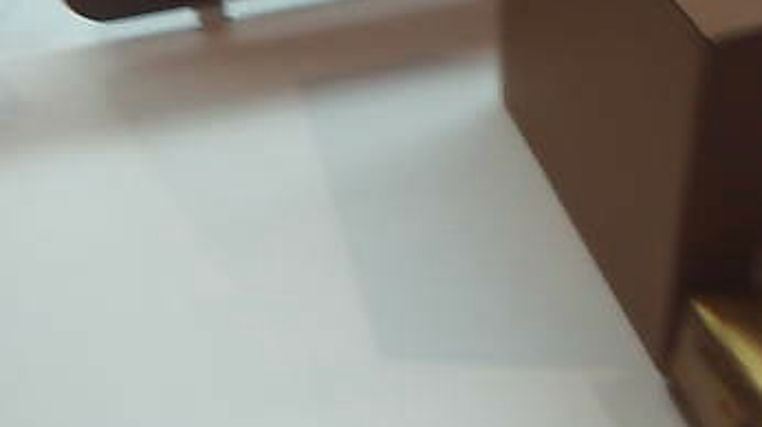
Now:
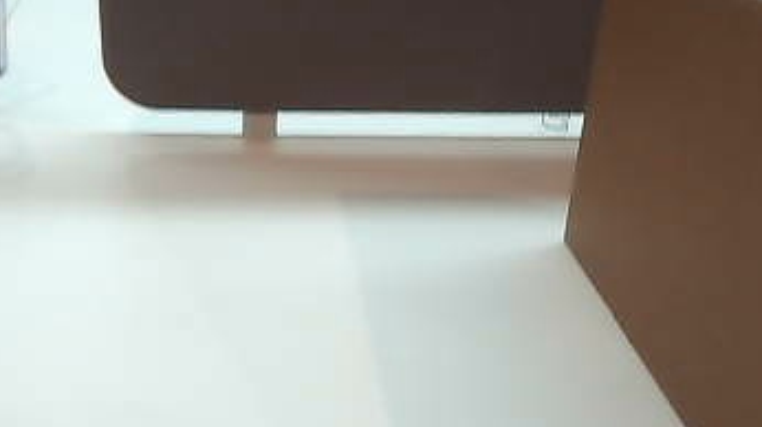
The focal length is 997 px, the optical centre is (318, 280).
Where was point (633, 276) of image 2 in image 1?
[558, 145]
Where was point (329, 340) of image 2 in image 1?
[307, 247]
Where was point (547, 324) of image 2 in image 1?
[491, 194]
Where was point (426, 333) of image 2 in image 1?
[388, 224]
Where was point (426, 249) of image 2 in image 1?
[381, 131]
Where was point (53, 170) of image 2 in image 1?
[38, 105]
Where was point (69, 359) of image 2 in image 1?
[97, 308]
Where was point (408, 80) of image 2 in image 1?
out of view
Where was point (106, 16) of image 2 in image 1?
out of view
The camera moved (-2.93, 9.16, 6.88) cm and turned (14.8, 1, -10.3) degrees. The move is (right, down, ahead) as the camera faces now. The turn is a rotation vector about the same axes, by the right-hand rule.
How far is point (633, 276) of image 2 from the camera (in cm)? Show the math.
Match in image 1: (558, 145)
Lens distortion: small
Without the rotation = (558, 145) rotated by (-14.8, -1, 10.3) degrees = (538, 446)
Shift in y = 446 − 276 = 170 px
Pixels from centre = 446 − 280 = 166 px
Depth = (focal length × move down − pixels from centre × move ahead) / shift = (997 × 9.16 − 166 × 6.88) / 170 = (9132.52 − 1142.08) / 170 = 7990.44 / 170 = 47.0 cm
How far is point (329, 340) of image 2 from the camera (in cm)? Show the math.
Match in image 1: (307, 247)
Lens distortion: small
Without the rotation = (307, 247) rotated by (-14.8, -1, 10.3) degrees = (272, 504)
Shift in y = 504 − 340 = 164 px
Pixels from centre = 504 − 280 = 224 px
Depth = (focal length × move down − pixels from centre × move ahead) / shift = (997 × 9.16 − 224 × 6.88) / 164 = (9132.52 − 1541.12) / 164 = 7591.4 / 164 = 46.3 cm
